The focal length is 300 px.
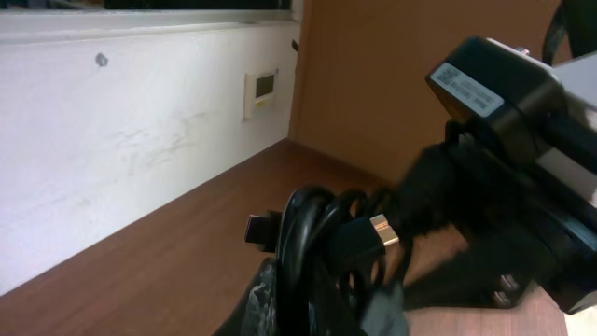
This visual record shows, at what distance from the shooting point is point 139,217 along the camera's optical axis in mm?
644

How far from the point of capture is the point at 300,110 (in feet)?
3.337

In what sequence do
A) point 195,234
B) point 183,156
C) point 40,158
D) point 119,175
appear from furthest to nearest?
point 183,156
point 195,234
point 119,175
point 40,158

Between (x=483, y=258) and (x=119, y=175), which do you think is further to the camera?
(x=119, y=175)

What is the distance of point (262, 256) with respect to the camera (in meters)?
0.608

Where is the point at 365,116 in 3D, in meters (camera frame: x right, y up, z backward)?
(0.196, 0.155, -0.899)

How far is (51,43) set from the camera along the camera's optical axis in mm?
405

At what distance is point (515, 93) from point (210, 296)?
53.5 cm

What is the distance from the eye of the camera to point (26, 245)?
0.474m

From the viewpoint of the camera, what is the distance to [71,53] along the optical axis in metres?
0.428

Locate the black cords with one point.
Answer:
(312, 244)

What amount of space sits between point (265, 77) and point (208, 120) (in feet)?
0.685

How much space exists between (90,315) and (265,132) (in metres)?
0.620

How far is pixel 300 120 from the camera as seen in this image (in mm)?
1032

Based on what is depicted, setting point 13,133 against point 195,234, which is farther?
point 195,234

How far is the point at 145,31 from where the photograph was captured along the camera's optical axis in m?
0.510

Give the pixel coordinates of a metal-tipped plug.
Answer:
[382,231]

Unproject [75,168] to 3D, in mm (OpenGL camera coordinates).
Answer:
(-366, 0, -491)

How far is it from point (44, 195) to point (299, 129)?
2.384ft
